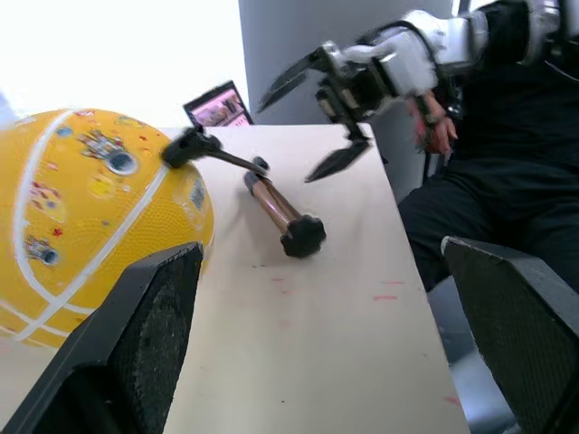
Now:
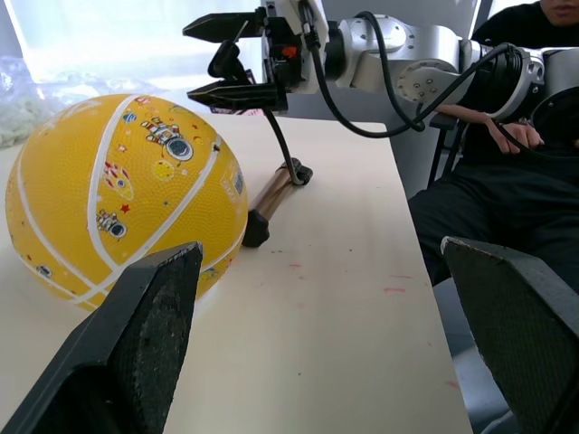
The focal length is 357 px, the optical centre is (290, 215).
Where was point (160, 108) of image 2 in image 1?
[104, 120]
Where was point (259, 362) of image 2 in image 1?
[238, 391]
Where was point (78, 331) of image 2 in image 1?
on the gripper
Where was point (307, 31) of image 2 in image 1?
moved
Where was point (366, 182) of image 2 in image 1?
[352, 185]
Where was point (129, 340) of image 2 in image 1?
on the gripper
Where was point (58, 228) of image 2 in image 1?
out of view
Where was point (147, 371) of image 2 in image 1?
on the gripper
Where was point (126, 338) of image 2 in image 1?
on the gripper
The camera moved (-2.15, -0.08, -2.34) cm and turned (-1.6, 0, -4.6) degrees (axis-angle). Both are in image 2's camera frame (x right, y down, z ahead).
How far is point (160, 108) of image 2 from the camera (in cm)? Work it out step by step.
Same point in image 1: (104, 120)
Lens distortion: small
Without the rotation = (104, 120) rotated by (1.6, 0, 4.6) degrees = (111, 94)
Shift in x = 111 − 160 = -49 px
Pixels from centre = 111 − 290 = -179 px
Depth = (focal length × move right − pixels from centre × move ahead) / shift = (357 × (-2.15) − (-179) × (-2.34)) / (-49) = (-767.55 − 418.86) / (-49) = -1186.41 / (-49) = 24.2 cm
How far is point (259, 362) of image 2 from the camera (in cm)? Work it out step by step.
Same point in image 1: (238, 391)
Lens distortion: small
Without the rotation = (238, 391) rotated by (1.6, 0, 4.6) degrees = (225, 374)
Shift in x = 225 − 259 = -34 px
Pixels from centre = 225 − 290 = -65 px
Depth = (focal length × move right − pixels from centre × move ahead) / shift = (357 × (-2.15) − (-65) × (-2.34)) / (-34) = (-767.55 − 152.1) / (-34) = -919.65 / (-34) = 27.0 cm
